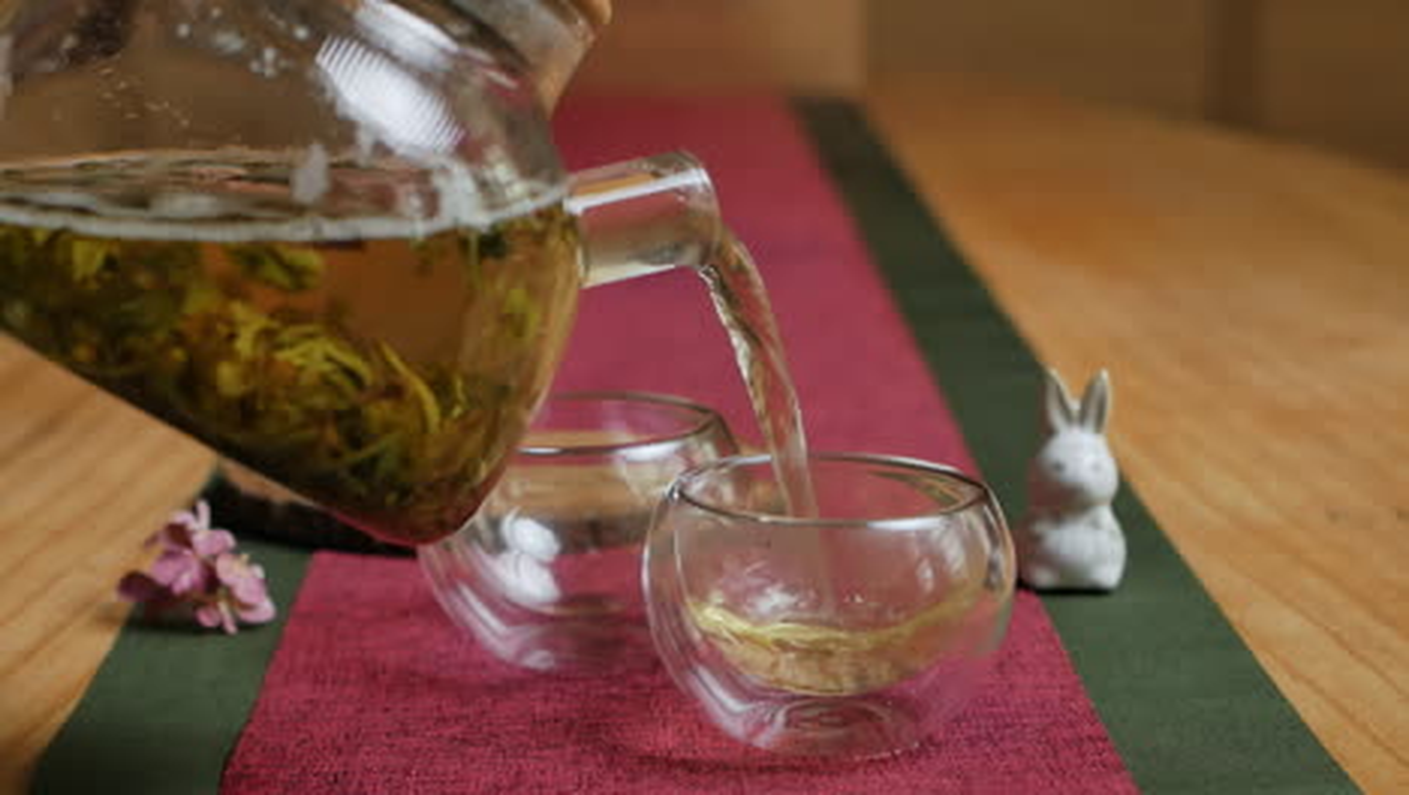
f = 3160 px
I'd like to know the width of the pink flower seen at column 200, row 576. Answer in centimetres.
3.4 cm
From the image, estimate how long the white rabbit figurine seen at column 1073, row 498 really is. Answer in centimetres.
5.3 cm
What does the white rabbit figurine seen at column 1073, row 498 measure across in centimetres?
2.0 cm
